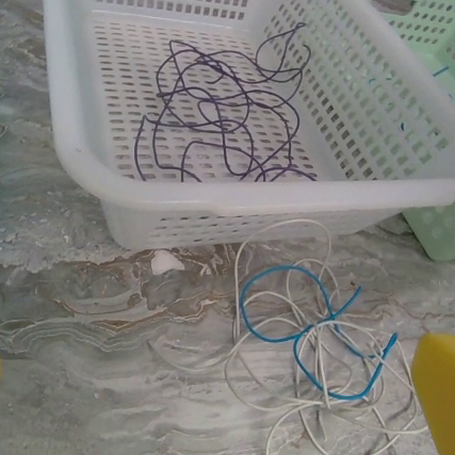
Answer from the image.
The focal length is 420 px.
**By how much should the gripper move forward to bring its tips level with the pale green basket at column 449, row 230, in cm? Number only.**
20.8

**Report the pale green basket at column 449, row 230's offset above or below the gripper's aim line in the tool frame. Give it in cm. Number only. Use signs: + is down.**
8.5

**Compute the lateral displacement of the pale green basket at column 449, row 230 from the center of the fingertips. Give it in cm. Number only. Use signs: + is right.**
18.7

